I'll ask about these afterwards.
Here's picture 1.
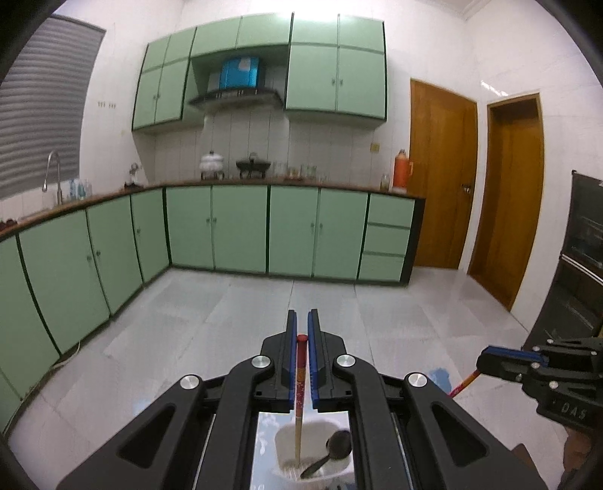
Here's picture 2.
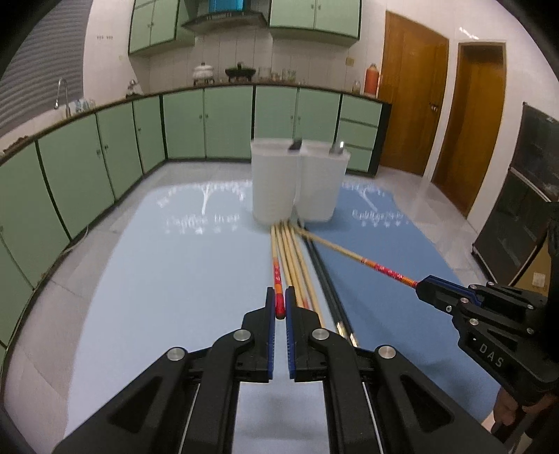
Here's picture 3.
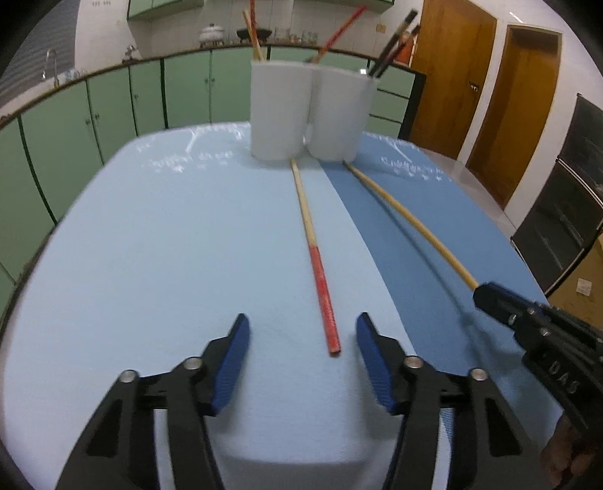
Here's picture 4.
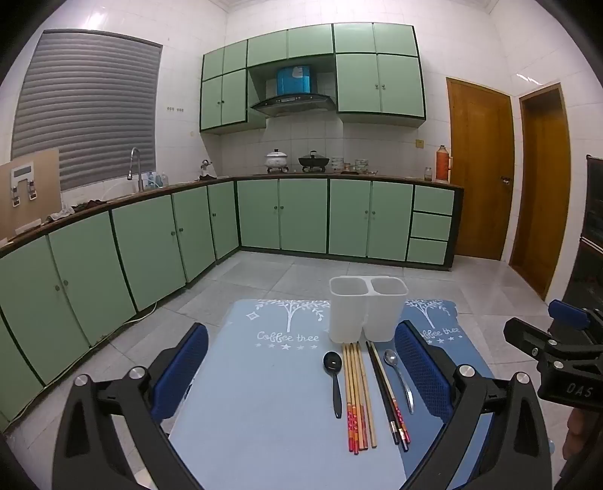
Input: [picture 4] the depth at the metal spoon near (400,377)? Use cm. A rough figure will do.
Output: 35 centimeters
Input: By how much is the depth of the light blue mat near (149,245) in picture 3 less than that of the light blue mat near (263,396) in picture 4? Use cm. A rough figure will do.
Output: 17 centimeters
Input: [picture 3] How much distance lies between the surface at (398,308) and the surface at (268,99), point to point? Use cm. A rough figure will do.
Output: 24 centimeters
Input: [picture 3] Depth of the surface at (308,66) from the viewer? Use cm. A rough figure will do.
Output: 20 centimeters
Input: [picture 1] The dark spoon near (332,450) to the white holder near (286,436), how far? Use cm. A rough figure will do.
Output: 5 centimeters
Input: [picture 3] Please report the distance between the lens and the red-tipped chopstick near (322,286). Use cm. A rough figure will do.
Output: 15 centimeters
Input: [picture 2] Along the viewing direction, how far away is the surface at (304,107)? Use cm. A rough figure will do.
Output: 156 centimeters
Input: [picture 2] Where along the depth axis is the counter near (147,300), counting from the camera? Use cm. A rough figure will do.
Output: 22 centimeters
